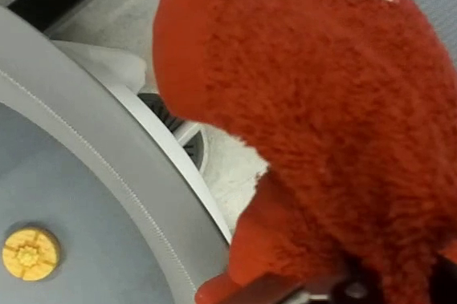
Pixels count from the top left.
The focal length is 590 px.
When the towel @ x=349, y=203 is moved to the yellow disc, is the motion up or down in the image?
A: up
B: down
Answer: B
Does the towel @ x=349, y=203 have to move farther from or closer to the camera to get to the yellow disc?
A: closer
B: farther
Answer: B
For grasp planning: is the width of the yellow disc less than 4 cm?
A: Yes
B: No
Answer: B
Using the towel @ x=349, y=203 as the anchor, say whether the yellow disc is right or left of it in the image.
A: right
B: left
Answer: B
